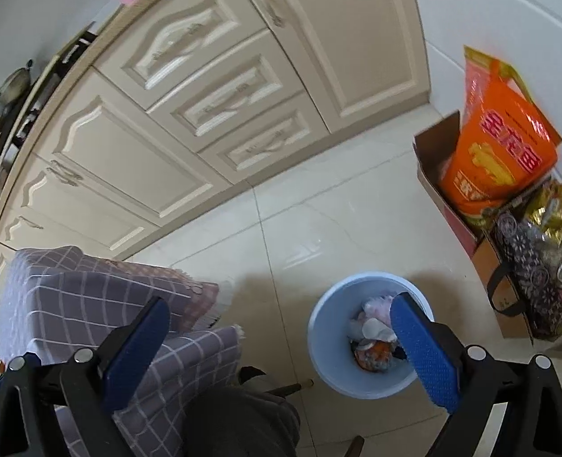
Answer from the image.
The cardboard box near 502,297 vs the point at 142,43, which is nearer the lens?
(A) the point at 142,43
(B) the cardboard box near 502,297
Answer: B
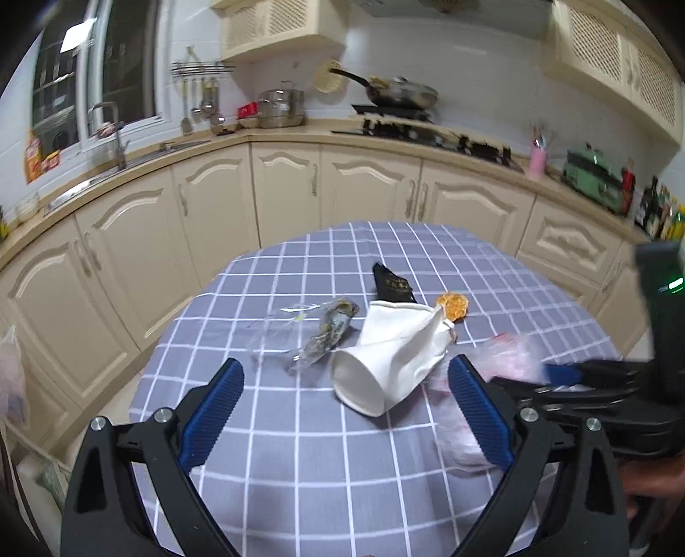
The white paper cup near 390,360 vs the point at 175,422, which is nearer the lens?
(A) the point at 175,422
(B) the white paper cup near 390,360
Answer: A
